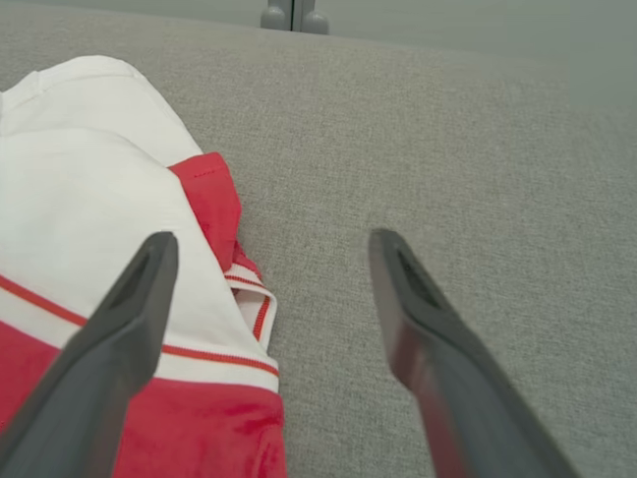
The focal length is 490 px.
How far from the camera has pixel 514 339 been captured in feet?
0.74

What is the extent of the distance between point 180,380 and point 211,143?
0.523 ft

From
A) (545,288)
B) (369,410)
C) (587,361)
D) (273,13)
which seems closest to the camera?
(369,410)

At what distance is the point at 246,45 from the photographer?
0.39m

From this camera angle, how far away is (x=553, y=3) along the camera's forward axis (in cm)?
67.6

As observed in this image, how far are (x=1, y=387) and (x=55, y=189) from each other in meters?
0.08

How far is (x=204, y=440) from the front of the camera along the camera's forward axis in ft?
0.52

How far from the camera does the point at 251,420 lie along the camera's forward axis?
0.17 metres

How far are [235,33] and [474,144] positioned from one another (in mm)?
223

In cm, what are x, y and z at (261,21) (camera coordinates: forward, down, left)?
(74.5, -34.7, 8.8)

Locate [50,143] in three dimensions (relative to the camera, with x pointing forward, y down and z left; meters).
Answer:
(0.195, -0.041, 0.116)

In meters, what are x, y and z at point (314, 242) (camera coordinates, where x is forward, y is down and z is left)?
(0.246, 0.002, 0.002)

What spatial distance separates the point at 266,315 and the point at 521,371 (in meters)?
0.11

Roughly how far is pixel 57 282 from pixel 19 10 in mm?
369

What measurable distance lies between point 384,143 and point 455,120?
0.06m

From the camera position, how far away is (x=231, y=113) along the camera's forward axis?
0.31 meters

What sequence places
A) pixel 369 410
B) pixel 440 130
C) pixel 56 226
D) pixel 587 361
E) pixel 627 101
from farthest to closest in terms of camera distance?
pixel 627 101, pixel 440 130, pixel 587 361, pixel 369 410, pixel 56 226

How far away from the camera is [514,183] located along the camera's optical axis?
11.62 inches

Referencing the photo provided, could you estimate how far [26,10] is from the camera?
39.9 centimetres

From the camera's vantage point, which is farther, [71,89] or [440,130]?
[440,130]

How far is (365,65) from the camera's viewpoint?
0.38 meters

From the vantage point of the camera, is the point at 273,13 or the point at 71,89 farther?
the point at 273,13
